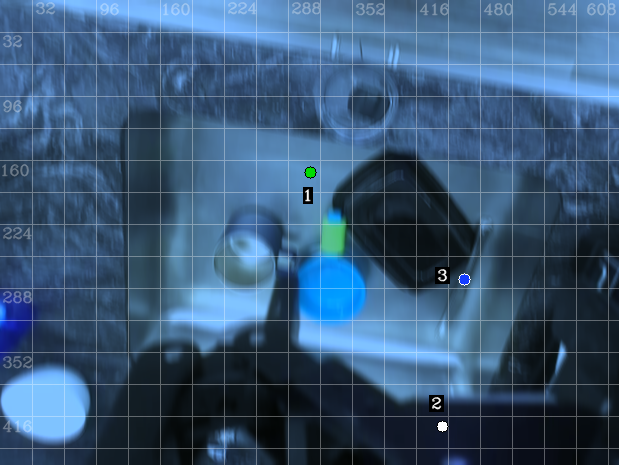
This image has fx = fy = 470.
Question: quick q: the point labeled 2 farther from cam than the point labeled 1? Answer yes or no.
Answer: No

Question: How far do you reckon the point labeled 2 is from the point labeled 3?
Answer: 28.2 inches

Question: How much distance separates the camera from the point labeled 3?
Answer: 29.7 inches

